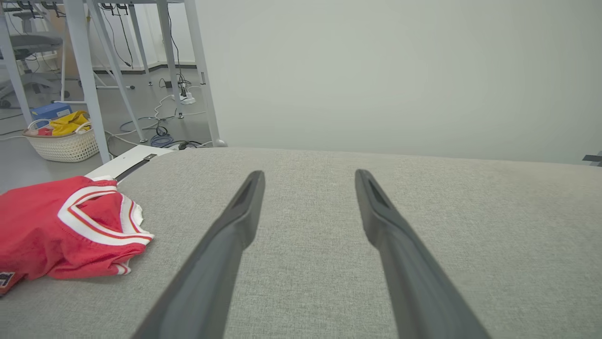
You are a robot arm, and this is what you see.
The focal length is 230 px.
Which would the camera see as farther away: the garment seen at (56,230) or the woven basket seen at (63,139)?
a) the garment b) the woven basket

b)

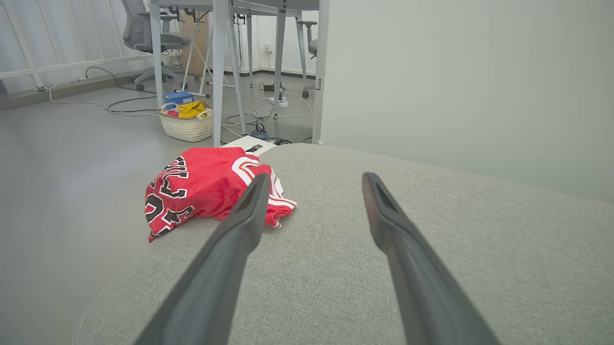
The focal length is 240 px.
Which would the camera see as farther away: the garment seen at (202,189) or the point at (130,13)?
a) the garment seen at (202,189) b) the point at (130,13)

b)

